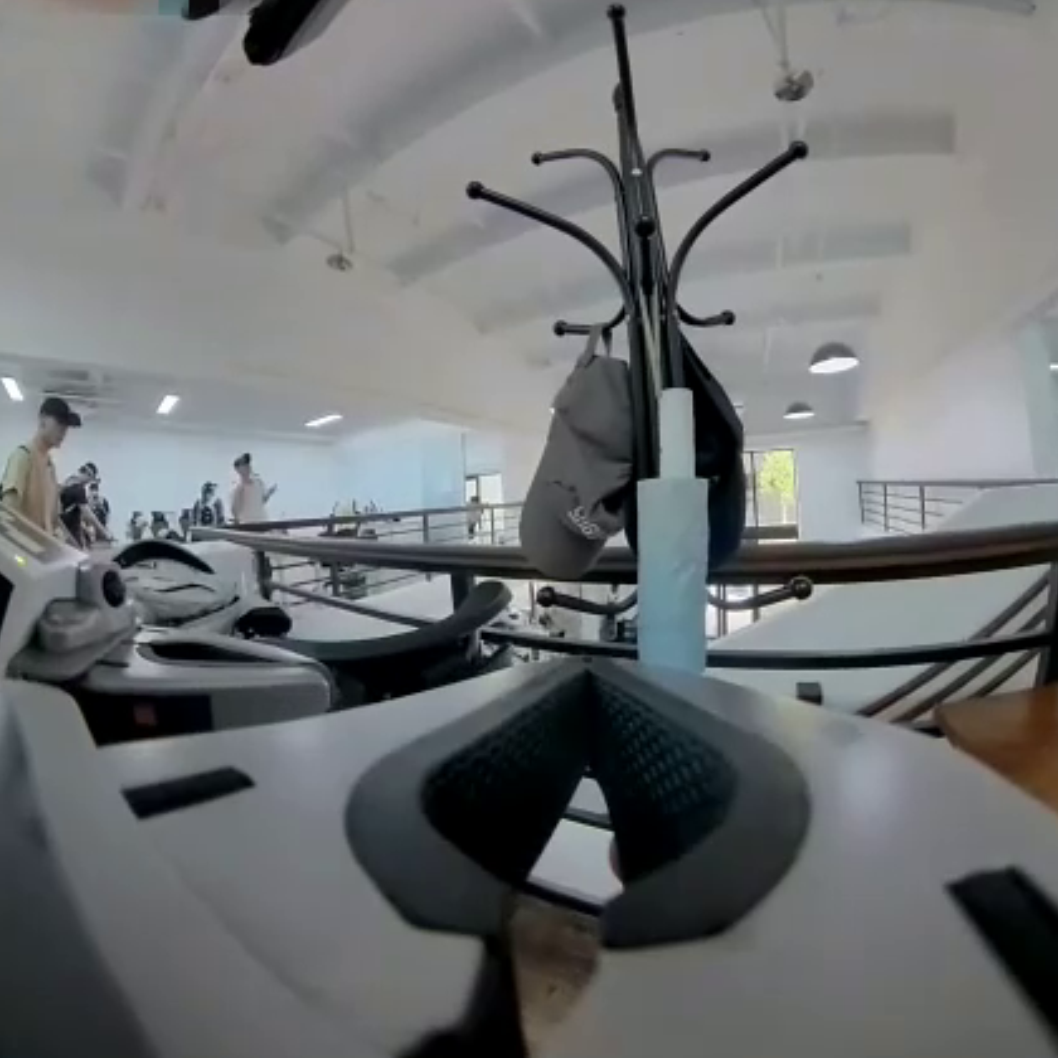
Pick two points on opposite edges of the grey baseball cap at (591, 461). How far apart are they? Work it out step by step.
Real span ≈ 9.6 cm
Opposite edges: (546, 448), (630, 473)
Span in the image = √((630 - 546)² + (473 - 448)²) = 88 px
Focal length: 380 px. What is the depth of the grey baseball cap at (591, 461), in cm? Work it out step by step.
Distance = focal length × real span / span in the image = 380 × 9.6 / 88 = 41.5 cm
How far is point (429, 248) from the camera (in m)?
3.178
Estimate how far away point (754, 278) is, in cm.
372.9
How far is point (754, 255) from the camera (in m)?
3.409
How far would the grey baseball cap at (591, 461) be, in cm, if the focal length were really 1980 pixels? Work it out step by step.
Distance = focal length × real span / span in the image = 1980 × 9.6 / 88 = 216.0 cm
